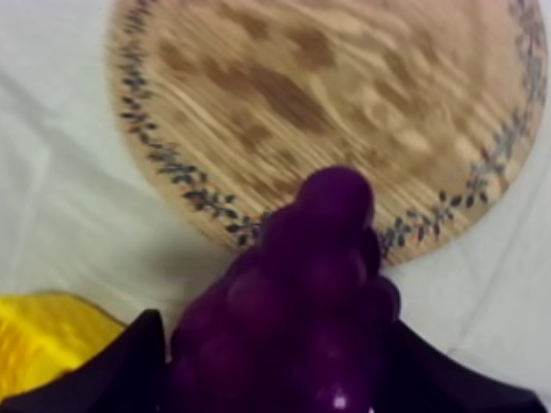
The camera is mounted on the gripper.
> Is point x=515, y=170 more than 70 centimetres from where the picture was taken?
no
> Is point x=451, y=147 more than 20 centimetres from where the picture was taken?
yes
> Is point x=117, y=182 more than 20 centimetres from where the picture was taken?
yes
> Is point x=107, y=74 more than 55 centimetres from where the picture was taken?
no
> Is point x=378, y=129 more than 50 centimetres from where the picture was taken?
no
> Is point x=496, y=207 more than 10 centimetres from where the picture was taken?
yes
